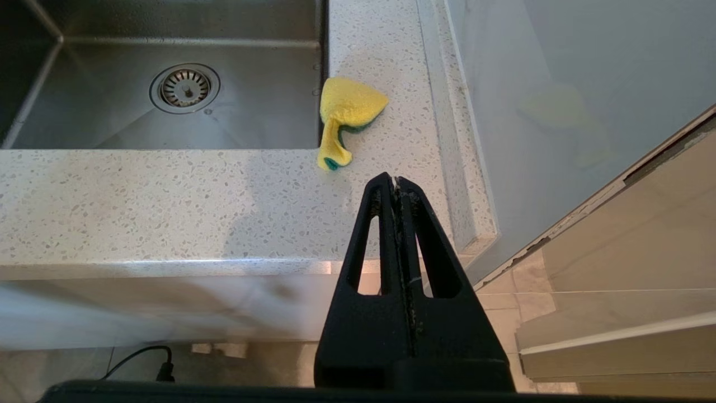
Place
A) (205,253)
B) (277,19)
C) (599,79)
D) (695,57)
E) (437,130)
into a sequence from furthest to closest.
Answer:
1. (277,19)
2. (437,130)
3. (205,253)
4. (599,79)
5. (695,57)

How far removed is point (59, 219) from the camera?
0.749 feet

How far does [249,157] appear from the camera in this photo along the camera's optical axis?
26.4 cm

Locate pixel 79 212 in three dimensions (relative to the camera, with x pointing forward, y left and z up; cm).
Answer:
(23.1, 18.4, -0.6)

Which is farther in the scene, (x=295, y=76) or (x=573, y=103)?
(x=295, y=76)

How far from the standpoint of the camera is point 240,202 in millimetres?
246

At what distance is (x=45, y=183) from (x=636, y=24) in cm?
33.5

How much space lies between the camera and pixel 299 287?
27.8 centimetres

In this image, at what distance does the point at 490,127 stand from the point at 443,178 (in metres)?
0.058

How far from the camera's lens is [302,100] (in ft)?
1.932

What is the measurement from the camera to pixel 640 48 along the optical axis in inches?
4.73

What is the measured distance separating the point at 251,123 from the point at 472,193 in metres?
0.434

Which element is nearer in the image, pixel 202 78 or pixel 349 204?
pixel 349 204

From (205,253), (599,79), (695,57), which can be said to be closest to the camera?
(695,57)

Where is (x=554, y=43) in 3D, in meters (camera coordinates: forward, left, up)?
(0.162, -0.087, 0.073)

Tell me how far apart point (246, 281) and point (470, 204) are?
0.166 m

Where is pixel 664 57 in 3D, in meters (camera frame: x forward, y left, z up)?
(0.112, -0.095, 0.046)

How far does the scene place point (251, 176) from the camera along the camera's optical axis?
0.838 feet

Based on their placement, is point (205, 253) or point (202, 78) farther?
point (202, 78)

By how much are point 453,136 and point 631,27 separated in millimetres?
131

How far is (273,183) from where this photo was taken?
0.255 meters

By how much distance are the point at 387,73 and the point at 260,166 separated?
14.5 cm

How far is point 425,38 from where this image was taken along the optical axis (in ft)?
1.072
